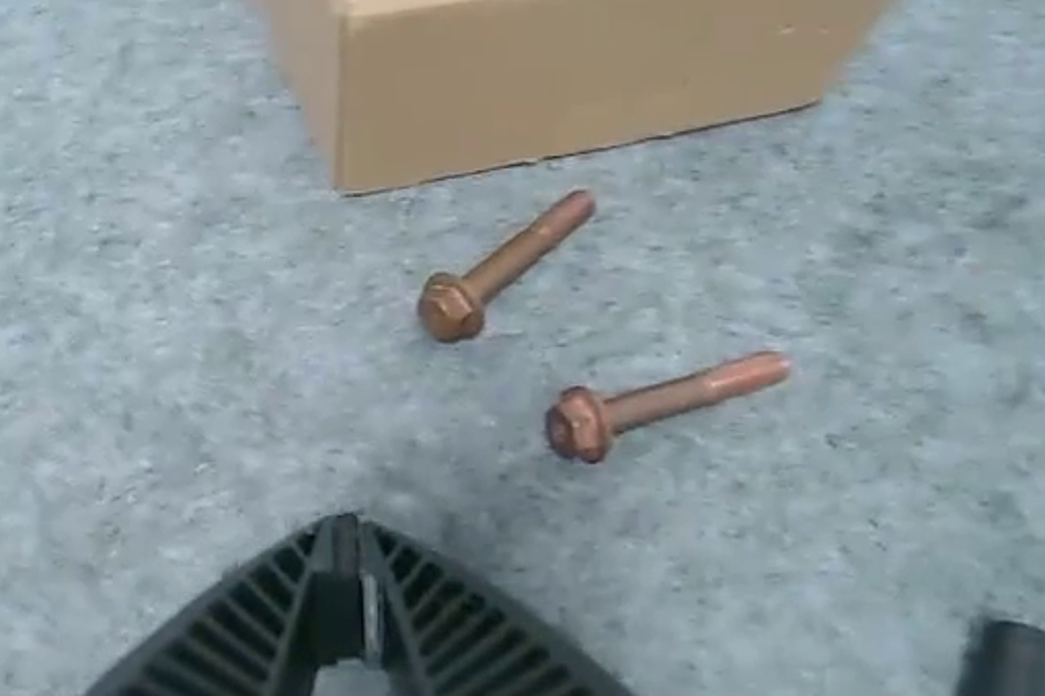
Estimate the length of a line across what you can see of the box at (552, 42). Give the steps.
True span ≈ 19.8 cm
Edge pixels: (272, 42), (861, 42)
Span in the image = 861 − 272 = 589 px
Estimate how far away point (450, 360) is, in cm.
25.7
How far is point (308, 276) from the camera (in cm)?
26.9
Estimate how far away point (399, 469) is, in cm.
23.7
